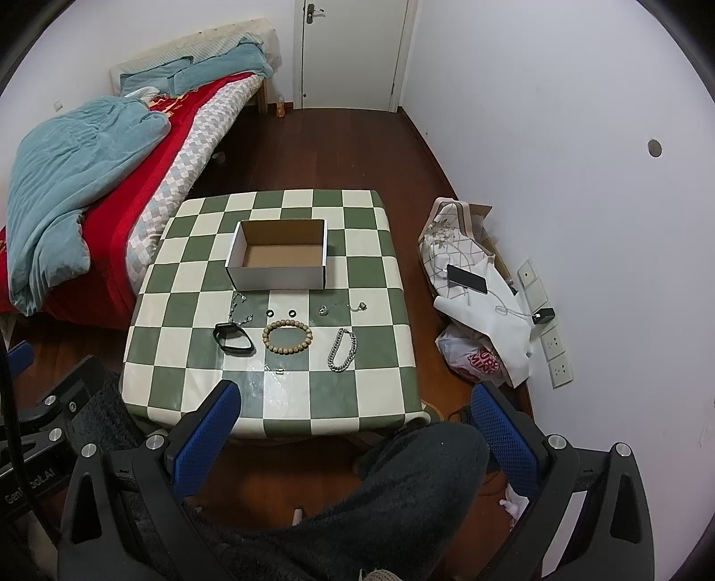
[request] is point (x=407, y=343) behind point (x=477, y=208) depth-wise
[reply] no
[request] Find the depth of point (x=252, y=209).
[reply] roughly 63.2 cm
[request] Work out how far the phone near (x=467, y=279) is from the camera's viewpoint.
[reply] roughly 89.2 cm
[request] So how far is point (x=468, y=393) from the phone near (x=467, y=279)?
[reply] roughly 41.0 cm
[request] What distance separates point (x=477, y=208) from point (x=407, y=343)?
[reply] roughly 72.6 cm
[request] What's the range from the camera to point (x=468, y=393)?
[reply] roughly 90.7 cm
